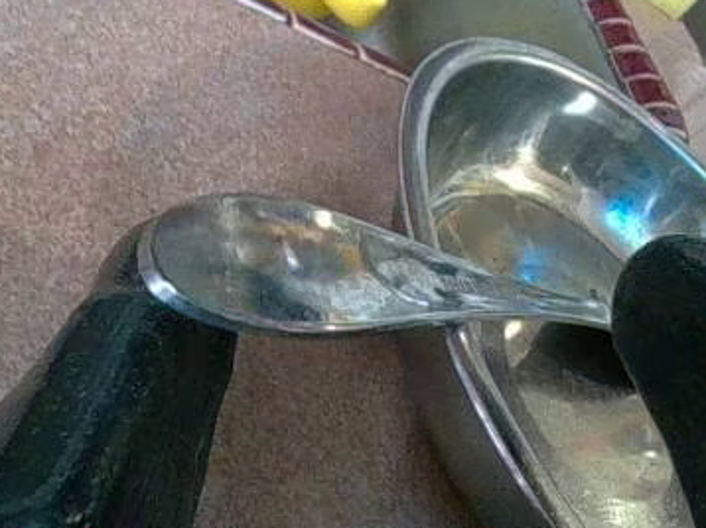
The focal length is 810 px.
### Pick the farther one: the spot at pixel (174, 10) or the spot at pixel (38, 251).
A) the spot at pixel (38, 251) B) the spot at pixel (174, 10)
B) the spot at pixel (174, 10)

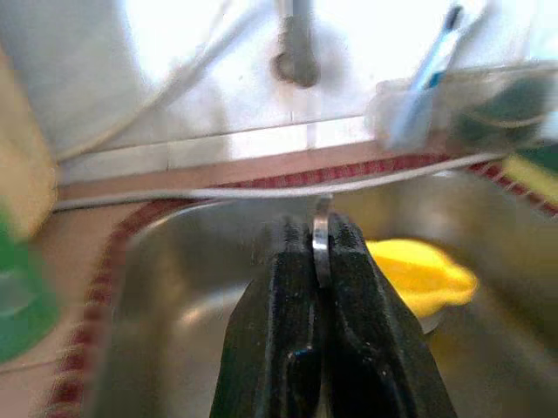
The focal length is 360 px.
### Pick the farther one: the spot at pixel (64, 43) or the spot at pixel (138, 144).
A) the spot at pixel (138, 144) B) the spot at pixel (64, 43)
A) the spot at pixel (138, 144)

